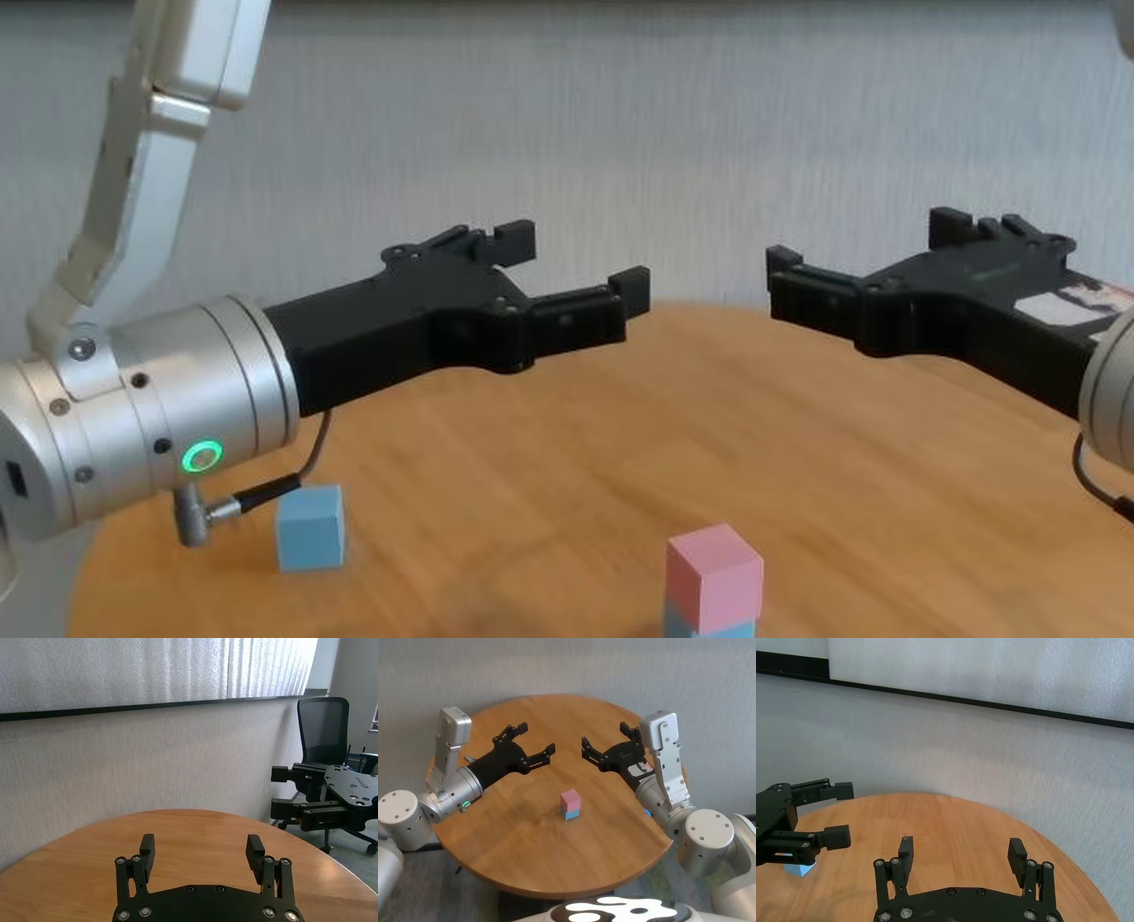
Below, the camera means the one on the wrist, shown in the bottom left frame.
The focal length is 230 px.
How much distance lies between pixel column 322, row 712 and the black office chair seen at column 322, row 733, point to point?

14 cm.

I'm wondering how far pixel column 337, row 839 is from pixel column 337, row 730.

79 cm.

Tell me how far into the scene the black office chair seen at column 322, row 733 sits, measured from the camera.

155 cm.

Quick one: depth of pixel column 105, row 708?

46 cm.

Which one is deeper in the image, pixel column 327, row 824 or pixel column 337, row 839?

Pixel column 337, row 839.

